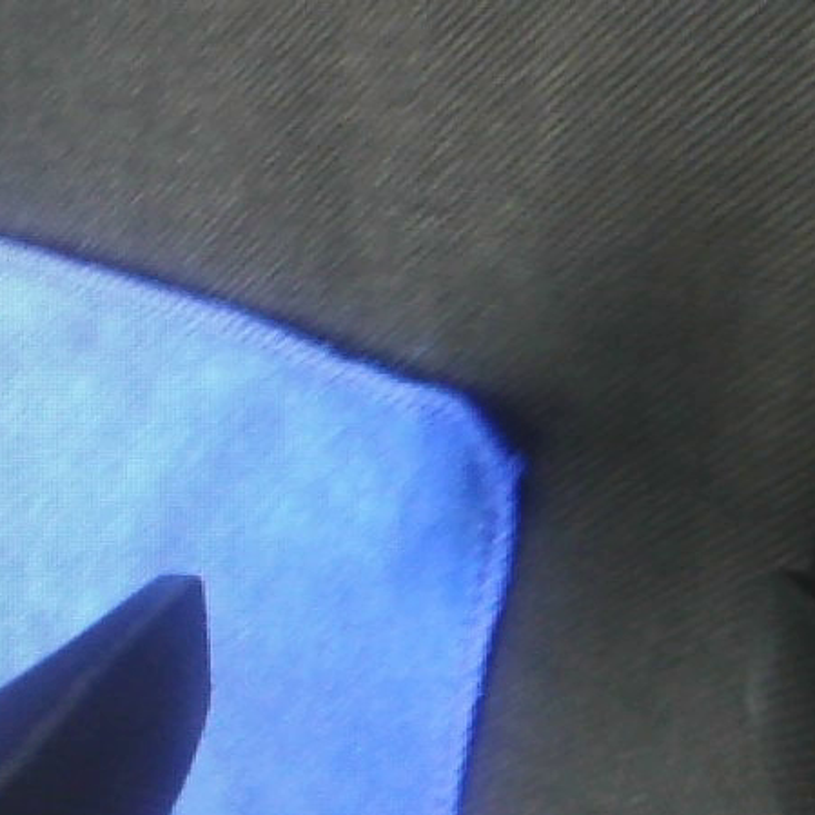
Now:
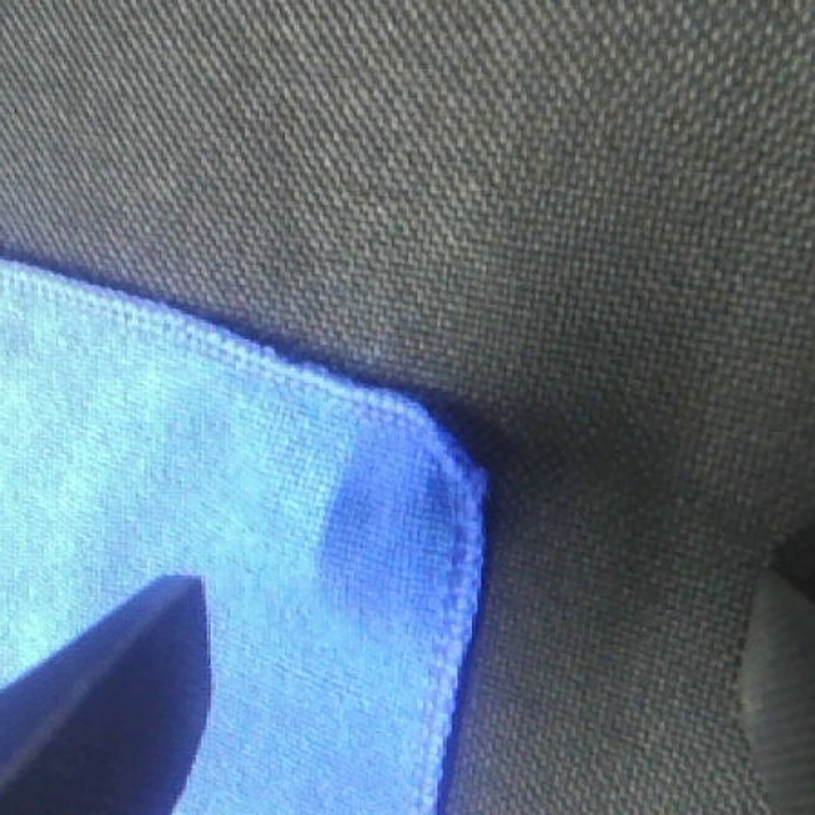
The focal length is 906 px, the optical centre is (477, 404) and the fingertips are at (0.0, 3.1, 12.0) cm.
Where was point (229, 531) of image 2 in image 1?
[278, 515]
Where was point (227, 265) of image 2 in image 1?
[283, 273]
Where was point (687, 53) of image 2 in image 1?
[705, 92]
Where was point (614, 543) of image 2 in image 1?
[635, 521]
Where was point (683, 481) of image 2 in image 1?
[697, 466]
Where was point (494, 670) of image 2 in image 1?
[521, 639]
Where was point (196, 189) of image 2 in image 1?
[257, 203]
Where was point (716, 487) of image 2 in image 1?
[726, 471]
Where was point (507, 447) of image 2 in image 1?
[539, 434]
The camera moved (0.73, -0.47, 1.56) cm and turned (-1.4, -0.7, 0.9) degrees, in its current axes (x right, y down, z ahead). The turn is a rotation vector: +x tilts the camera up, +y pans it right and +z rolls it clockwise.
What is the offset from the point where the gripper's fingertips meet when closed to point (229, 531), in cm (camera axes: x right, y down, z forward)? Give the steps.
In image 1: (278, 515)
Lens distortion: small
Without the rotation = (278, 515) rotated by (1.4, 0.7, -0.9) degrees = (292, 495)
Shift in x = 292 - 229 = 63 px
Pixels from centre = 292 - 477 = -185 px
Depth = (focal length * move right - pixels from centre * move ahead) / shift = (906 * 0.73 - (-185) * 1.56) / 63 = (661.38 - (-288.6)) / 63 = 949.98 / 63 = 15.1 cm
Right of the camera = (x - centre x) * depth / focal length = (229 - 477) * 15.1 / 906 = -4.1 cm
Down from the camera = (y - centre y) * depth / focal length = (531 - 404) * 15.1 / 906 = 2.1 cm
From the fingertips = (right, down, depth) - fingertips = (-4.1, 2.1, 15.1) - (0.0, 3.1, 12.0) = (-4.1, -1.0, 3.1) cm
Between the fingers? no
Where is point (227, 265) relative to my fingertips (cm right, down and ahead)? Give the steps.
In image 1: (283, 273)
Lens distortion: small
Without the rotation = (283, 273) rotated by (1.4, 0.7, -0.9) degrees = (292, 254)
Shift in x = 292 - 227 = 65 px
Pixels from centre = 292 - 477 = -185 px
Depth = (focal length * move right - pixels from centre * move ahead) / shift = (906 * 0.73 - (-185) * 1.56) / 65 = (661.38 - (-288.6)) / 65 = 949.98 / 65 = 14.6 cm
Right of the camera = (x - centre x) * depth / focal length = (227 - 477) * 14.6 / 906 = -4.0 cm
Down from the camera = (y - centre y) * depth / focal length = (265 - 404) * 14.6 / 906 = -2.2 cm
From the fingertips = (right, down, depth) - fingertips = (-4.0, -2.2, 14.6) - (0.0, 3.1, 12.0) = (-4.0, -5.3, 2.6) cm
Between the fingers? no
